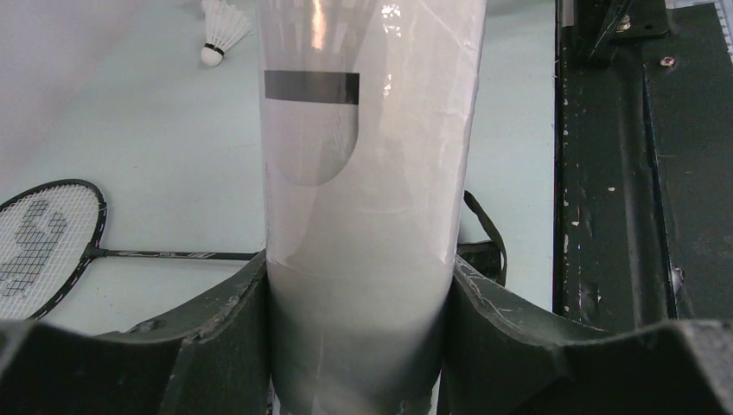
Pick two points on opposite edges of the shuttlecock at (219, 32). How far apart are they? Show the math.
Actual size ≈ 5.2 cm
Edge pixels: (205, 32), (245, 34)
Size in the image = √((245 - 205)² + (34 - 32)²) = 40 px
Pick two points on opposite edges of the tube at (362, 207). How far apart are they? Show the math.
Actual size ≈ 5.0 cm
Edge pixels: (265, 207), (460, 207)
Size in the image = 460 - 265 = 195 px
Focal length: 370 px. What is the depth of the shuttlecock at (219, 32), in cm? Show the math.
Depth = focal length · actual size / size in the image = 370 · 5.2 / 40 = 48.1 cm
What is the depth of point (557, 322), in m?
0.075
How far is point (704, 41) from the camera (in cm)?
30.6
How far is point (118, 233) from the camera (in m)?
0.405
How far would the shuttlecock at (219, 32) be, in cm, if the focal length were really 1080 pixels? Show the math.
Depth = focal length · actual size / size in the image = 1080 · 5.2 / 40 = 140.4 cm
